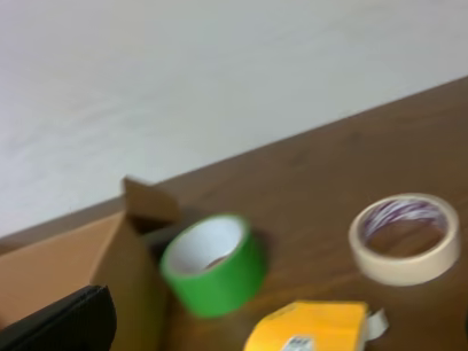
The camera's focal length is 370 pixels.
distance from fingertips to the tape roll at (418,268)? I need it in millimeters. 223
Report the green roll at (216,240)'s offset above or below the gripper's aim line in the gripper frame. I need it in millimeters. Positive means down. 155
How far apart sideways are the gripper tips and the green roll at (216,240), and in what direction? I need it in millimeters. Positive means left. 78
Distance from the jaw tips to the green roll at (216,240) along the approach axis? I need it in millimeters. 259
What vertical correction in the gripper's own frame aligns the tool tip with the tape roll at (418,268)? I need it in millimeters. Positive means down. 115
